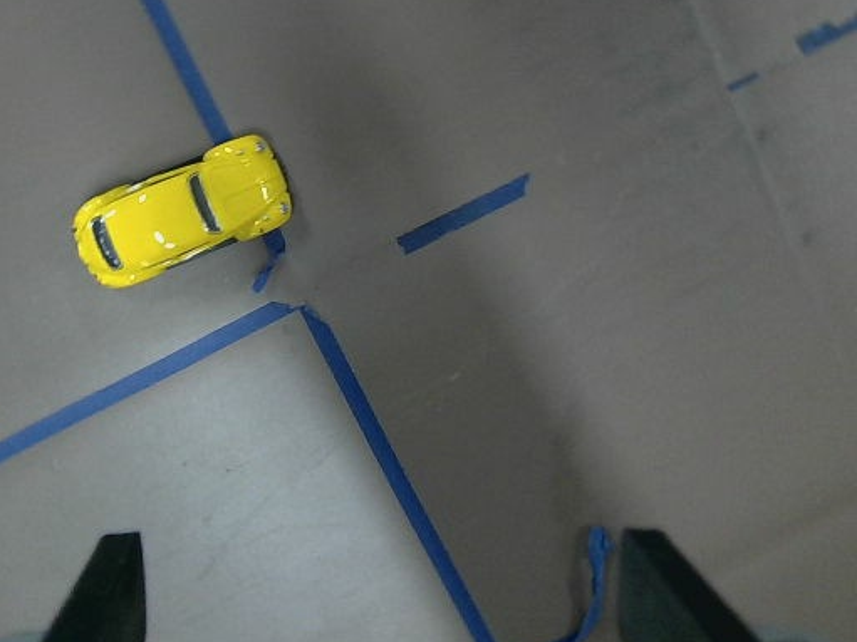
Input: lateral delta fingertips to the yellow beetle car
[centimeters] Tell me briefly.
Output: It's 9.4 centimetres to the left.
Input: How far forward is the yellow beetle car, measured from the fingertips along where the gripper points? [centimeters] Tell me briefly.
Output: 20.7 centimetres or so.
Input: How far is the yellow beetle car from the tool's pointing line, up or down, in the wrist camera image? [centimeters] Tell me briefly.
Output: About 5.3 centimetres up.
